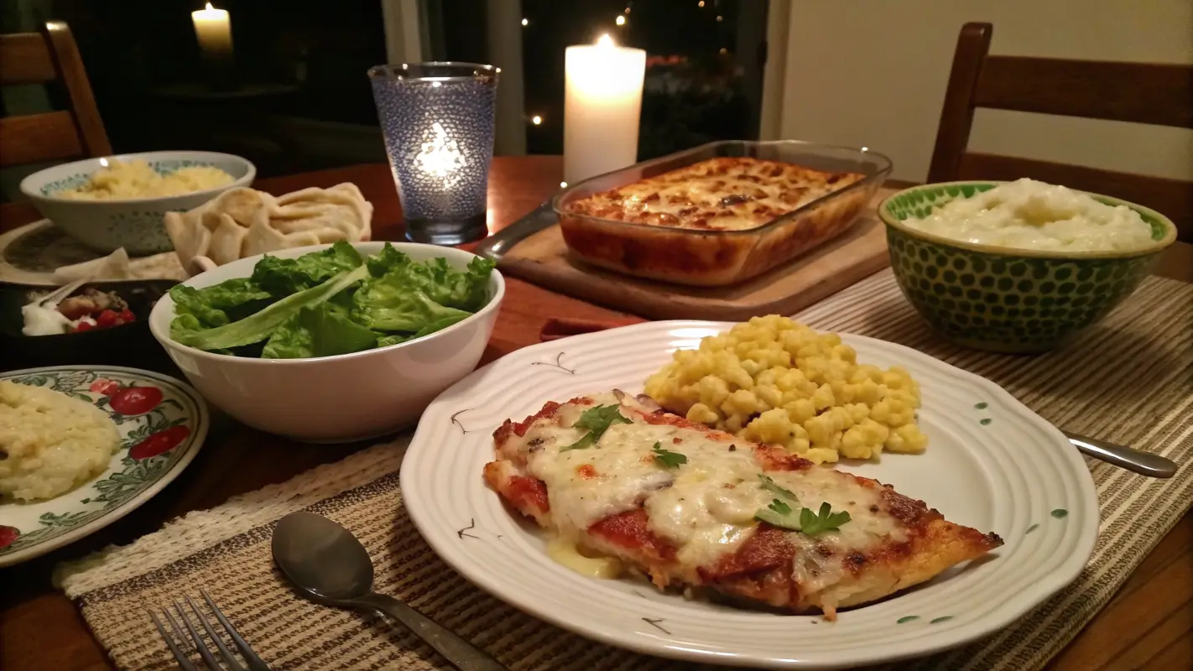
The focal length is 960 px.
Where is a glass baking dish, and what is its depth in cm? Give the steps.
Pixel: (720, 245)
Edges: (567, 245), (884, 180)
Apparent size = √((884 - 567)² + (245 - 180)²) = 324 px
Real size ≈ 24.3 cm
Distance from the camera = focal length × real size / apparent size = 960 × 24.3 / 324 = 72.0 cm
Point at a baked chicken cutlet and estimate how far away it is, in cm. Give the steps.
Pixel: (717, 507)
Edges: (495, 446), (997, 546)
Apparent size = √((997 - 495)² + (546 - 446)²) = 512 px
Real size ≈ 21.9 cm
Distance from the camera = focal length × real size / apparent size = 960 × 21.9 / 512 = 41.1 cm
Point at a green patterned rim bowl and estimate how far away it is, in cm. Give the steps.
Pixel: (1009, 277)
Edges: (893, 262), (1131, 291)
Apparent size = √((1131 - 893)² + (291 - 262)²) = 240 px
Real size ≈ 14.8 cm
Distance from the camera = focal length × real size / apparent size = 960 × 14.8 / 240 = 59.2 cm
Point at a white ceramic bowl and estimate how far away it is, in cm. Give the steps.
Pixel: (336, 378)
Edges: (187, 378), (483, 351)
Apparent size = √((483 - 187)² + (378 - 351)²) = 297 px
Real size ≈ 14.5 cm
Distance from the camera = focal length × real size / apparent size = 960 × 14.5 / 297 = 46.9 cm
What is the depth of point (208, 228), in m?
0.662
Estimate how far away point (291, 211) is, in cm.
68.9
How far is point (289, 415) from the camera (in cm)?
46.6
